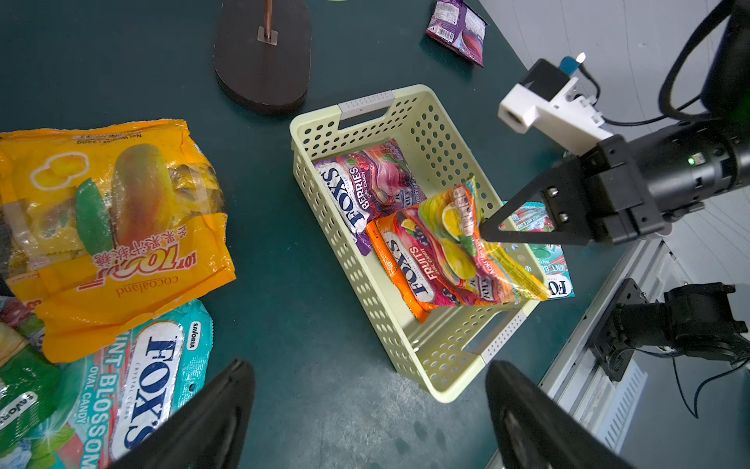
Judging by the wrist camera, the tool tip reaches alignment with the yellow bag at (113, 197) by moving up.
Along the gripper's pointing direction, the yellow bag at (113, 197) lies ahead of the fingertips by 5.4 inches.
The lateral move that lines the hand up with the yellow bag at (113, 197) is 8.2 inches to the left.
